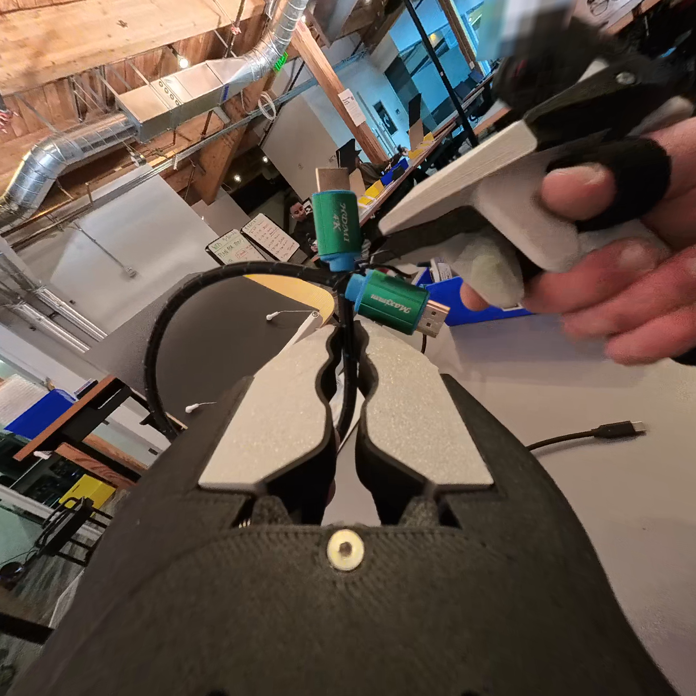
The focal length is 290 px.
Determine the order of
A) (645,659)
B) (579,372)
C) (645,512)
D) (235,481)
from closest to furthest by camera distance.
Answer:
1. (645,659)
2. (235,481)
3. (645,512)
4. (579,372)

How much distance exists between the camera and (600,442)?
0.257 meters

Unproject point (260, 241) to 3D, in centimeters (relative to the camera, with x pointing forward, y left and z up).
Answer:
(179.0, 53.9, 65.2)

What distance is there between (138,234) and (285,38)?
10.140 feet

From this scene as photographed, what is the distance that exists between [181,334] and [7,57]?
11.154 ft

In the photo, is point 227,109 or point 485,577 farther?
point 227,109

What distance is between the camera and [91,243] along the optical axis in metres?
3.767

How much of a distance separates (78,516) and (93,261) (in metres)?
3.386

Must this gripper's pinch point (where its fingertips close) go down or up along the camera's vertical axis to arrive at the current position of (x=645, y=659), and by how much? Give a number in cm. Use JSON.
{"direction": "down", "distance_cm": 5.4}

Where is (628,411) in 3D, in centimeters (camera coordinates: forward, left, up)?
(26.0, -25.0, -5.7)

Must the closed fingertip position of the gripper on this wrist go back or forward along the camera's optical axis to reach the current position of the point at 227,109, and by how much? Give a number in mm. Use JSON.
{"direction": "forward", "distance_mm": 4818}

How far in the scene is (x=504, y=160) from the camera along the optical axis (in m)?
0.109

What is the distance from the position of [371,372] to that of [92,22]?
4.194 meters

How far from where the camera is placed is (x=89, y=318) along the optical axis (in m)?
3.667

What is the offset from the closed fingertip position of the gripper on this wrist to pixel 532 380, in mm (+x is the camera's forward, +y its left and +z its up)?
(203, -218, -49)

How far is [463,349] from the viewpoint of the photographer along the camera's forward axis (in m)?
0.469

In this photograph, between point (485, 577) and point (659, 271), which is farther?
point (659, 271)

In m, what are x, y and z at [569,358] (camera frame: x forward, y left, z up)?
(0.335, -0.254, -0.012)

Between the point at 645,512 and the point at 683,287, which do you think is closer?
the point at 683,287

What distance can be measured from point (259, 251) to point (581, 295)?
179.0 centimetres

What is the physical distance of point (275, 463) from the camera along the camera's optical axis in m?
0.067

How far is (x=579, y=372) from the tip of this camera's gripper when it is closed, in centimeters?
30.7

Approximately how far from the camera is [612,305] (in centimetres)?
13.0

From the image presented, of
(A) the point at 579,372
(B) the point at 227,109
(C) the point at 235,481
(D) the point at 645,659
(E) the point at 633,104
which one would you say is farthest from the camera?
(B) the point at 227,109

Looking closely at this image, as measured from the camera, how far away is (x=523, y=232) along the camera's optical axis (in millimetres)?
112

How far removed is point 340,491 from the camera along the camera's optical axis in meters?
0.427

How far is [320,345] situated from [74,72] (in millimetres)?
3941
